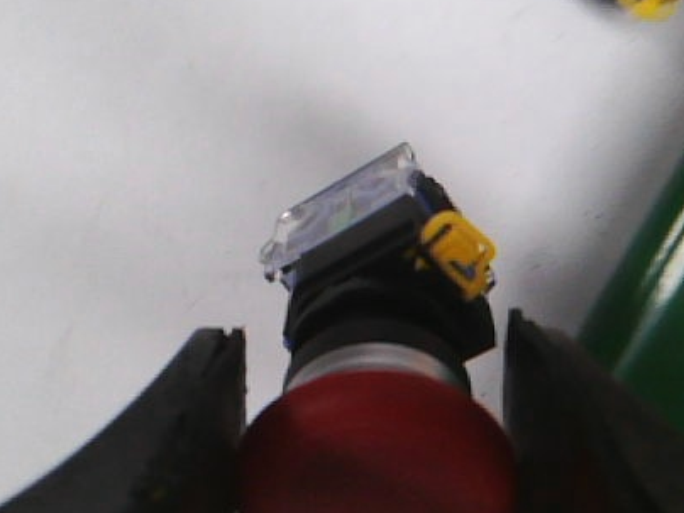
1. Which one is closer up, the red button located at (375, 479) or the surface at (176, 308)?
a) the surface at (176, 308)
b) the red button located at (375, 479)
b
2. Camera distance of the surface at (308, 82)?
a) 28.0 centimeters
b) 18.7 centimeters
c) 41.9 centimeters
a
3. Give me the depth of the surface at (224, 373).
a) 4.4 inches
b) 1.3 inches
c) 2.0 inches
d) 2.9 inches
a
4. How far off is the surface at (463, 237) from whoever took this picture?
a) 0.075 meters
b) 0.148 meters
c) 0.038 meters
b
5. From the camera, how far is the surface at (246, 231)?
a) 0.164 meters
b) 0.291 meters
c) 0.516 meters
b
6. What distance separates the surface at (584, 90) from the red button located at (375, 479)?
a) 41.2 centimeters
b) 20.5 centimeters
b
